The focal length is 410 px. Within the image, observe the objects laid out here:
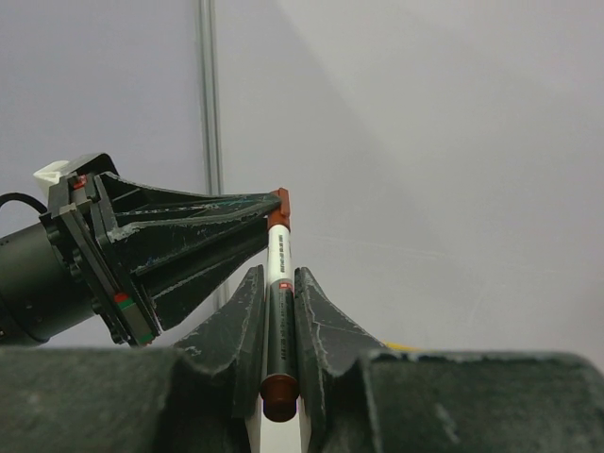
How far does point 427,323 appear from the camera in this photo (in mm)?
788

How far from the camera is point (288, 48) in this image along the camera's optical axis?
30.86 inches

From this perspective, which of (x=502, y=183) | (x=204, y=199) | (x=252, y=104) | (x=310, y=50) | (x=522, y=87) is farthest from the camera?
(x=252, y=104)

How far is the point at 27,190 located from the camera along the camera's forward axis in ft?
1.909

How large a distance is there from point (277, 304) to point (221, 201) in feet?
0.320

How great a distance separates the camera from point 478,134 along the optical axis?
671 mm

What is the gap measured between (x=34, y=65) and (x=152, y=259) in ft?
1.831

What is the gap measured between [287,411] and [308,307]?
2.6 cm

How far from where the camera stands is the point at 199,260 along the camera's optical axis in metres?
0.197

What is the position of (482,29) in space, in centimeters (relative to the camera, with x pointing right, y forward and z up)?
(27.6, 63.2, 30.1)

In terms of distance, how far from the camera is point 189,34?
822 millimetres

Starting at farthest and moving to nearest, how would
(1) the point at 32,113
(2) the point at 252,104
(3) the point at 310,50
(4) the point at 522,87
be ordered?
1. (2) the point at 252,104
2. (3) the point at 310,50
3. (4) the point at 522,87
4. (1) the point at 32,113

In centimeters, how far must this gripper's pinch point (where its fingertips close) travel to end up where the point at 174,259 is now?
6.4

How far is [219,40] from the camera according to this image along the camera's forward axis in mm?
848

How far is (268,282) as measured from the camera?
0.491ft

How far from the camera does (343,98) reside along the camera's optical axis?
759 millimetres

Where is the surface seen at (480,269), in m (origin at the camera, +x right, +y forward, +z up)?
(0.309, 0.719, -0.074)

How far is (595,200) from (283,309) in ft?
2.176

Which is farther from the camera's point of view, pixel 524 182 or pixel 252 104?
pixel 252 104

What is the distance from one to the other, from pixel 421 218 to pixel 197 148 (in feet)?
1.611

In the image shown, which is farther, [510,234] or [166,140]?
[166,140]

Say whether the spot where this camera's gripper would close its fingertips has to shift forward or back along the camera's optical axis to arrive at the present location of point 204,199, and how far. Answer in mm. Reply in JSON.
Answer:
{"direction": "forward", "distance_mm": 70}

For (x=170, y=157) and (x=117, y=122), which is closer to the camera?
(x=117, y=122)

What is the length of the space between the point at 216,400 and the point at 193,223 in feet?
0.476

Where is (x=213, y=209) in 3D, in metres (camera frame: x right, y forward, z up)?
(-0.045, 0.207, 0.009)

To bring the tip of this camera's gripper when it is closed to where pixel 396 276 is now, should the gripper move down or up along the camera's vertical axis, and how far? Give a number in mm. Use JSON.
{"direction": "down", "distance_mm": 80}

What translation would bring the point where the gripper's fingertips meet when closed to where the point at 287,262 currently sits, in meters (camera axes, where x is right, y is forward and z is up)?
(0.002, 0.014, 0.003)
